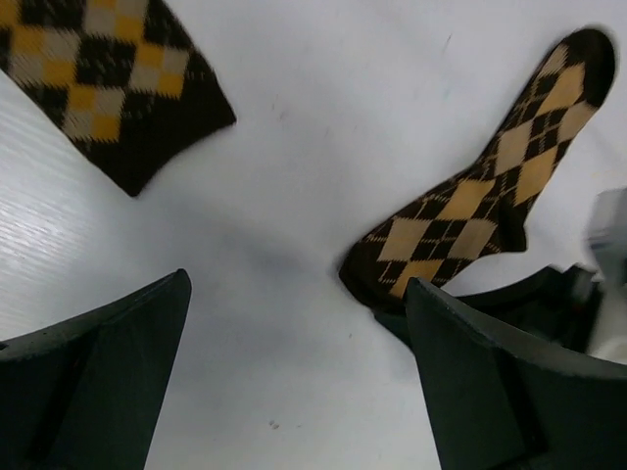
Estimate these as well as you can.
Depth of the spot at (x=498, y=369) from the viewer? 75mm
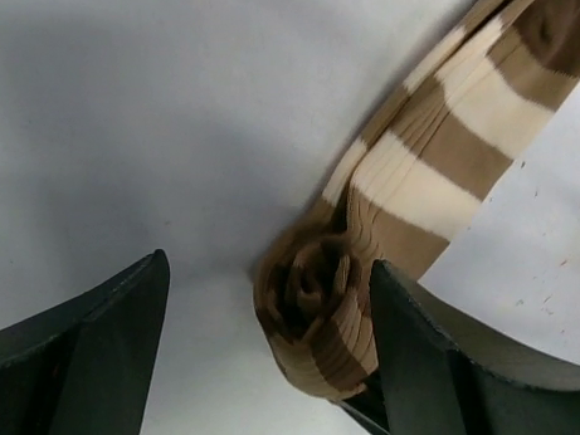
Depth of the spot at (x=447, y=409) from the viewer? 79mm
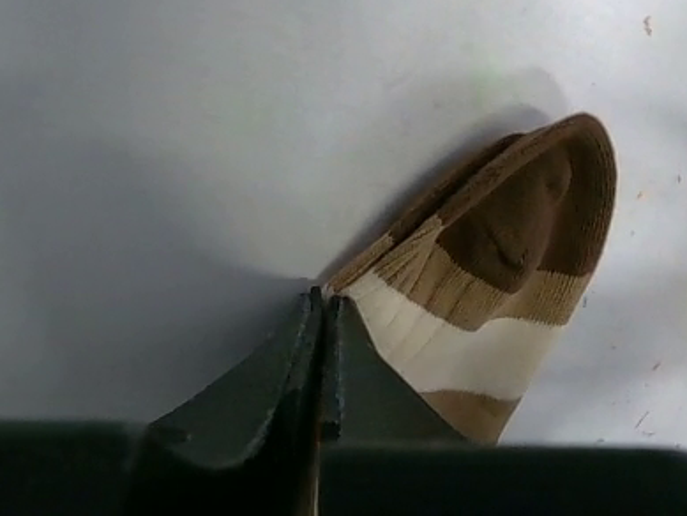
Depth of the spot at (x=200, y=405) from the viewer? 87mm
